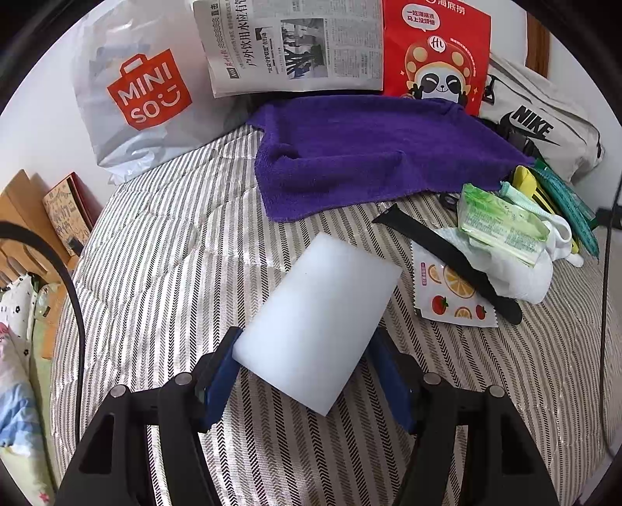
Prompt: what is distance between the spot at pixel [283, 219] and the white sponge block at [319, 331]
Roughly is fine. Use a full sentence.
Response: The white sponge block at [319, 331] lies at a distance from the spot at pixel [283, 219] of about 11cm.

Prompt: From this vantage point, how far off is the grey Miniso bag at [136, 101]? Roughly is fine. Use a full sentence.
Response: The image puts the grey Miniso bag at [136, 101] at a depth of 17cm.

Prompt: Give the depth of the black strap at [447, 257] relative to the camera. Roughly is fine. Use a full sentence.
Response: The black strap at [447, 257] appears at a camera distance of 14cm.

Prompt: Check if the green tissue pack at [502, 226] is closer to camera than the spot at pixel [278, 386]. (Y/N)
Response: N

Prompt: Is the camera closer to the fruit-print packet at [451, 296] than to the white sponge block at [319, 331]? (Y/N)
Response: N

Prompt: Depth reading at the striped bedcover at [156, 253]? Roughly is fine. Use a full sentence.
Response: The distance between the lens and the striped bedcover at [156, 253] is 17cm.

Prompt: From where this photo was taken, how far away is the spot at pixel [283, 219]? Roughly is fine. Use a full sentence.
Response: The range from the camera to the spot at pixel [283, 219] is 17cm.

Prompt: What depth would a depth sensor at the camera report for the spot at pixel [453, 320]? Roughly is fine. Use a full sentence.
Response: Along the camera's viewing axis, the spot at pixel [453, 320] is 12cm out.

